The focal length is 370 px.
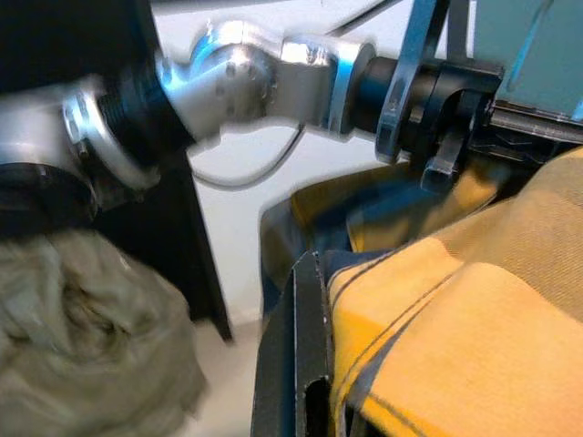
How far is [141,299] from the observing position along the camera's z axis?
2.759 feet

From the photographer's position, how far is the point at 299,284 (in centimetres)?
8.5

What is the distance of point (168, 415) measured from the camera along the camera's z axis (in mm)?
917

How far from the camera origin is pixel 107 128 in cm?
23.7

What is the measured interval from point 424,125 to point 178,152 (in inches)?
6.55

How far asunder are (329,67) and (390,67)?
3.6 cm

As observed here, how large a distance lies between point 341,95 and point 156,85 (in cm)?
11.7

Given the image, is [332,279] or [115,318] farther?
[115,318]

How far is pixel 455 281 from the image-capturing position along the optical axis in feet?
0.242

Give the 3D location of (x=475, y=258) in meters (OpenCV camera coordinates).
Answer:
(0.041, 0.010, 0.081)

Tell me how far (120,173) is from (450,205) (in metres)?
0.209

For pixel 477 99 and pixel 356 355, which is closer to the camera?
pixel 356 355

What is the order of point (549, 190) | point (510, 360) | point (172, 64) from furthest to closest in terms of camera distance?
1. point (172, 64)
2. point (549, 190)
3. point (510, 360)

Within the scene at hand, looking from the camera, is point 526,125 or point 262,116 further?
point 262,116

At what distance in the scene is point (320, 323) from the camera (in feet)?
0.238

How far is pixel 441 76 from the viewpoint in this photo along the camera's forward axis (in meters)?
0.186

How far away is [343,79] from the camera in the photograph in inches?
8.69

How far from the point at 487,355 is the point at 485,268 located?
0.064 feet

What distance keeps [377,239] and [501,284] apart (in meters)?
0.122

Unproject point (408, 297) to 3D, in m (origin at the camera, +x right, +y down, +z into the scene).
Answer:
(0.025, 0.018, 0.076)

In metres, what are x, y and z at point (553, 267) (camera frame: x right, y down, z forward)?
(0.049, 0.010, 0.069)

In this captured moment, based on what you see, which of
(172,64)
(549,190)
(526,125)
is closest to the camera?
(549,190)

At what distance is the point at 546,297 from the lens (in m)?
0.066
